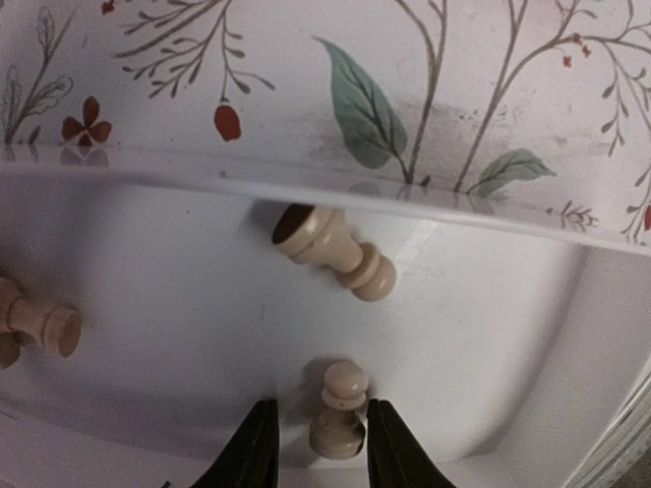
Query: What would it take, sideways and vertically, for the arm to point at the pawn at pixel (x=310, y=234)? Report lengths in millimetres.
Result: left 3, up 58
